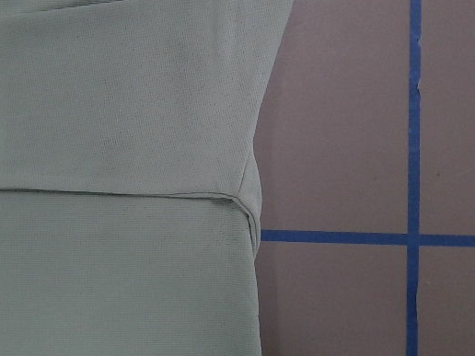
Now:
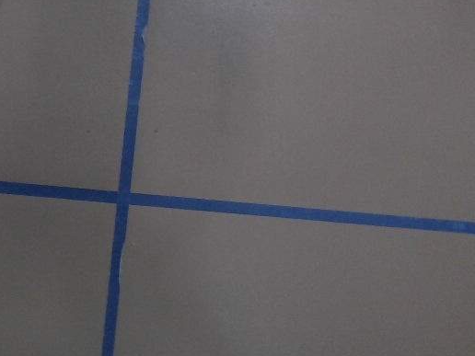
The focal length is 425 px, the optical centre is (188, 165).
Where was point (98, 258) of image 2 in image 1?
[394, 298]
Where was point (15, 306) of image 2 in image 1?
[320, 350]
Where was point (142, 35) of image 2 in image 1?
[416, 86]
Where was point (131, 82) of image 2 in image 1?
[410, 130]
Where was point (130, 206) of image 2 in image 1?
[420, 247]
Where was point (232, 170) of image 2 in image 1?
out of view
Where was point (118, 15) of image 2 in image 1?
[392, 70]
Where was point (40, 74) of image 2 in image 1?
[325, 129]
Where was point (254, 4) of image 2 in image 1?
out of view
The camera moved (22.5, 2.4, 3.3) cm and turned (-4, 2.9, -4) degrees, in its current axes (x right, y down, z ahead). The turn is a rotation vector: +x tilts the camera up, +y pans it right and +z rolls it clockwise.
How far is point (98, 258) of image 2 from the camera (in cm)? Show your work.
In image 1: (394, 298)
Lens distortion: small
Without the rotation = (394, 298) rotated by (4, -2.9, 4) degrees = (356, 276)
Disparity in x = 356 - 98 = 258 px
Pixels from centre = 356 - 188 = 168 px
Depth = (focal length * move right - pixels from centre * move ahead) / disparity = (425 * 22.5 - 168 * 3.3) / 258 = (9562.5 - 554.4) / 258 = 9008.1 / 258 = 34.9 cm
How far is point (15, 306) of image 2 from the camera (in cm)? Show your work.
In image 1: (320, 350)
Lens distortion: small
Without the rotation = (320, 350) rotated by (4, -2.9, 4) degrees = (282, 321)
Disparity in x = 282 - 15 = 267 px
Pixels from centre = 282 - 188 = 94 px
Depth = (focal length * move right - pixels from centre * move ahead) / disparity = (425 * 22.5 - 94 * 3.3) / 267 = (9562.5 - 310.2) / 267 = 9252.3 / 267 = 34.7 cm
